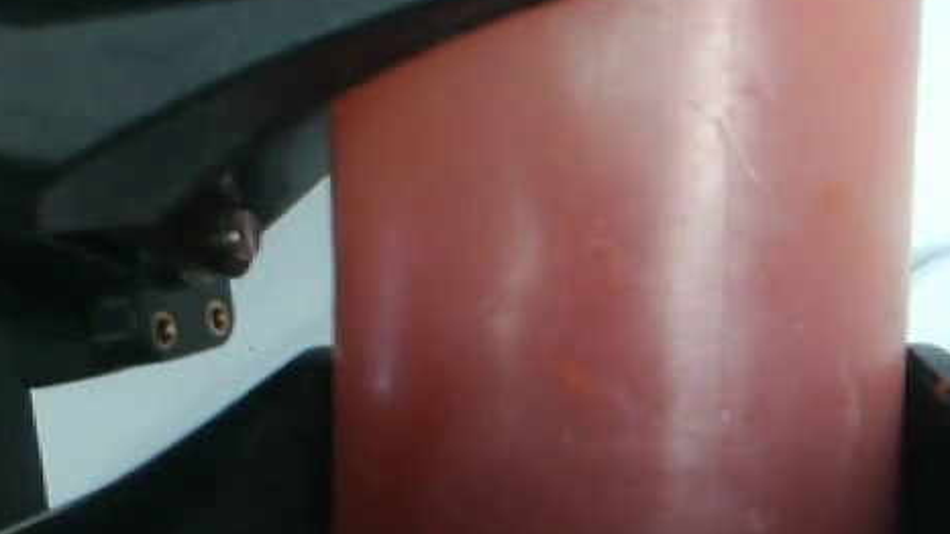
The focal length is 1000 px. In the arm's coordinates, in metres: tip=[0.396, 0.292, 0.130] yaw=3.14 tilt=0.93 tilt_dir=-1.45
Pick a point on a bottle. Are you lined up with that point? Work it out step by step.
Bottle: at (628, 351)
Where the gripper would land if lowered vertically: (619, 470)
Gap right in the picture ≈ 0.007 m
Gap up in the picture ≈ -0.002 m
Picture right, in the arm's axes = (cos(yaw), sin(yaw)) = (cos(3.14), sin(3.14)) = (-1.000, 0.002)
Picture up, in the arm's axes = (-sin(yaw), cos(yaw)) = (-0.002, -1.000)
Move = gap right * picture right + gap up * picture up = 0.007 * (-1.000, 0.002) + (-0.002) * (-0.002, -1.000) = (-0.007, 0.002) m
Goal = tip + move = (0.396, 0.292) + (-0.007, 0.002) = (0.389, 0.294) m
Length of the move = sqrt((-0.007)^2 + 0.002^2) = 0.007 m
Lined up (within 0.02 m)? 0.007 < 0.02, so yes
